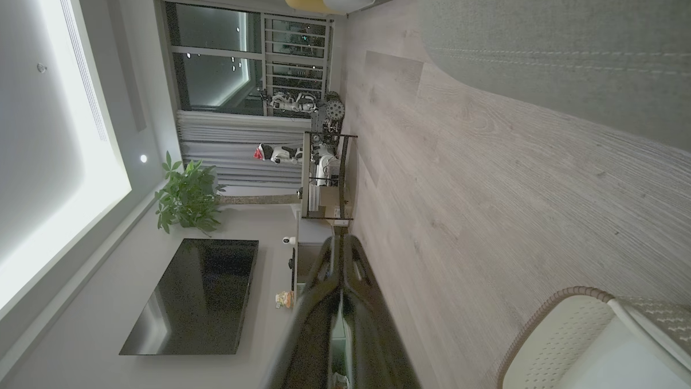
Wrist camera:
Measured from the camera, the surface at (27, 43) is 218.5 centimetres away.
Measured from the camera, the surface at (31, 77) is 227.0 centimetres away.
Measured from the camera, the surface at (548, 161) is 58.0 centimetres away.
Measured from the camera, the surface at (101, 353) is 182.0 centimetres away.
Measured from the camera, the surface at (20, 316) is 194.2 centimetres away.
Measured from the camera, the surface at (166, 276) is 232.7 centimetres away.
